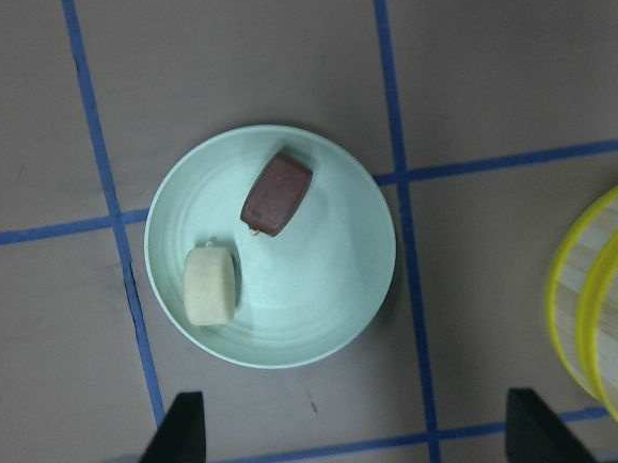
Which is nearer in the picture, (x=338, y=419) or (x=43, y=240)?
(x=43, y=240)

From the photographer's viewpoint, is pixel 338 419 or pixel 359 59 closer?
pixel 359 59

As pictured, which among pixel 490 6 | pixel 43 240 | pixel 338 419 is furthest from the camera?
pixel 338 419

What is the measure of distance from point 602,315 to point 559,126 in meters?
0.155

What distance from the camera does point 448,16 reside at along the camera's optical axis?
1.261 feet

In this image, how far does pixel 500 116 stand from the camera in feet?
1.307

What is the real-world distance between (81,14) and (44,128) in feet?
0.315

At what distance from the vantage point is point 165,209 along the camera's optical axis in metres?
0.400

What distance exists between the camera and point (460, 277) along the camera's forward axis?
424 mm

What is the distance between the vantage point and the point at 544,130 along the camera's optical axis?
0.400 meters

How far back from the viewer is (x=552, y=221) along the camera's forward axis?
0.415 m

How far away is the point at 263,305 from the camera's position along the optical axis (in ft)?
1.403

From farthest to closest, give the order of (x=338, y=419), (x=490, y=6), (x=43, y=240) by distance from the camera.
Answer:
1. (x=338, y=419)
2. (x=43, y=240)
3. (x=490, y=6)

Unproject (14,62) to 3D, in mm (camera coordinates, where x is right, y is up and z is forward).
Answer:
(-236, 135, 394)

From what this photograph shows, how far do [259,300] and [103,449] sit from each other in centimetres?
20.6

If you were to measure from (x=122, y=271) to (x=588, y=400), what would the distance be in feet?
1.408

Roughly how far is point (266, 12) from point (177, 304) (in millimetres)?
247

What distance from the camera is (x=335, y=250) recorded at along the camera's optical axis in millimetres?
418

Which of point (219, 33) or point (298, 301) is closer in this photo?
point (219, 33)

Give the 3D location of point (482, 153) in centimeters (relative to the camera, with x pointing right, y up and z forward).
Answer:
(14.3, 6.5, 40.4)

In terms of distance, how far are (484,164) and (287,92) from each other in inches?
6.77

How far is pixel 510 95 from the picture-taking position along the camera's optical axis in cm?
39.5

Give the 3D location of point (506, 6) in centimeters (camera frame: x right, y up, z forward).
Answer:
(15.5, 17.7, 38.2)
